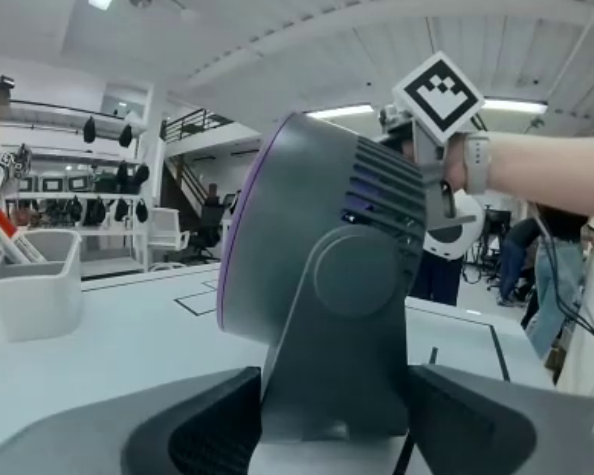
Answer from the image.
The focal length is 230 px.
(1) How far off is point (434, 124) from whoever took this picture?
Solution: Approx. 0.164 m.
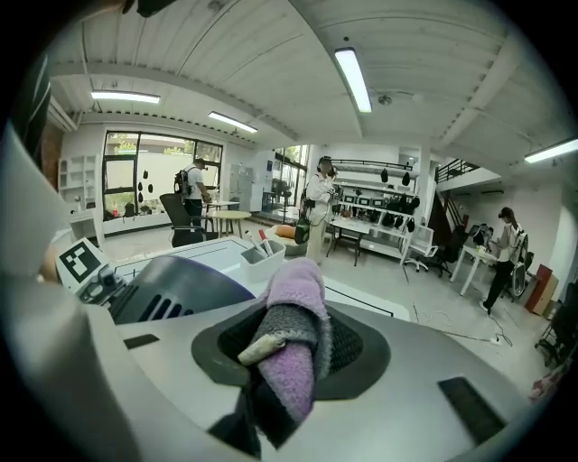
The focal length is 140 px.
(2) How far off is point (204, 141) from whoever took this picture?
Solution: Approx. 3.393 m.
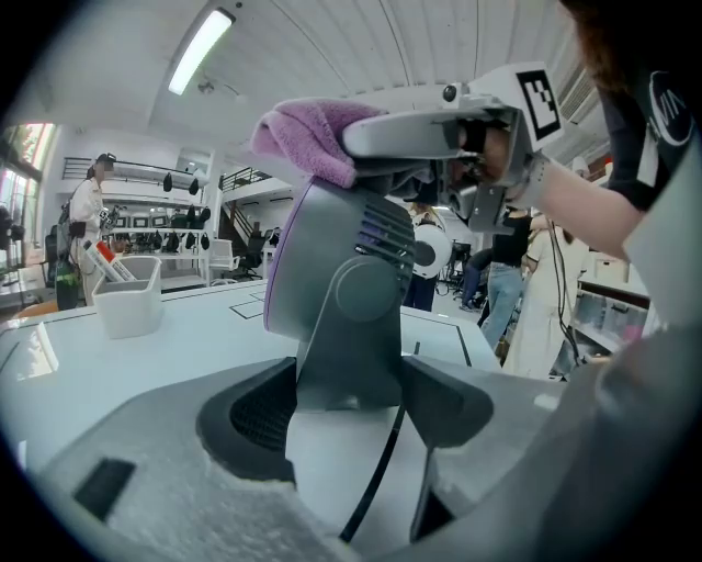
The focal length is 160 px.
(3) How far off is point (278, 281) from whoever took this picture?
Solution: Approx. 0.087 m.
